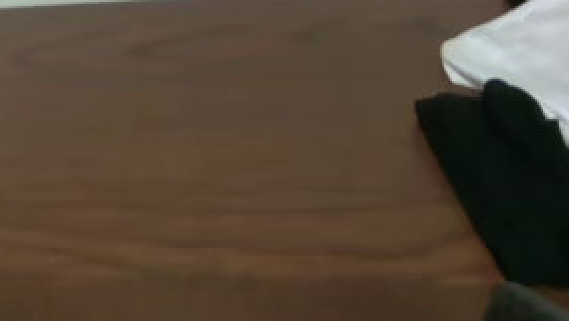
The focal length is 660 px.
The distance from the camera to the point at (416, 114) is 0.435 m.
Taking depth into account, the point at (333, 219) and the point at (295, 79) are 0.146 m apart.
Relative to the camera, the point at (503, 267) sits at a depth of 0.331 m.
Weighing the point at (295, 79) against the point at (333, 219) for camera distance, the nearer is the point at (333, 219).
